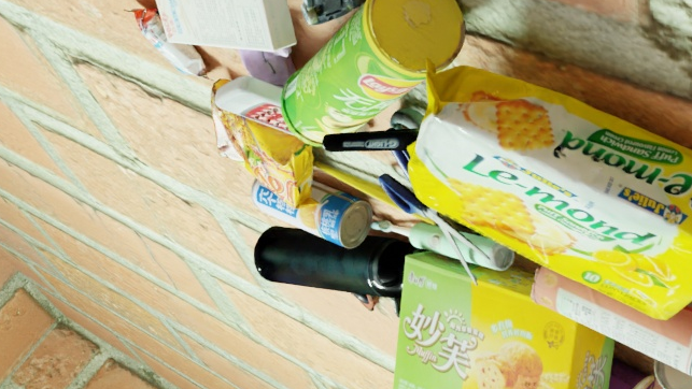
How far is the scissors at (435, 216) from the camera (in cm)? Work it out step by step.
Edges: (387, 130), (473, 283)
Physical size across the view ~ 15.5 cm
Size in the image = sqrt((473 - 387)**2 + (283 - 130)**2) = 176 px
Focal length ~ 990 px
Distance = focal length * physical size / size in the image = 990 * 15.5 / 176 = 87.2 cm
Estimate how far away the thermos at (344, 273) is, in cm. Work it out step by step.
Edges: (257, 241), (403, 278)
Physical size across the view ~ 16.7 cm
Size in the image = sqrt((403 - 257)**2 + (278 - 241)**2) = 151 px
Distance = focal length * physical size / size in the image = 990 * 16.7 / 151 = 109.5 cm
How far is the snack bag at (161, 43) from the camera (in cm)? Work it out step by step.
Edges: (134, 9), (203, 75)
Physical size across the view ~ 9.4 cm
Size in the image = sqrt((203 - 134)**2 + (75 - 9)**2) = 95 px
Distance = focal length * physical size / size in the image = 990 * 9.4 / 95 = 98.0 cm
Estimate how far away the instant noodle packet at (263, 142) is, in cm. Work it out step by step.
Edges: (229, 79), (297, 207)
Physical size across the view ~ 14.6 cm
Size in the image = sqrt((297 - 229)**2 + (207 - 79)**2) = 145 px
Distance = focal length * physical size / size in the image = 990 * 14.6 / 145 = 99.7 cm
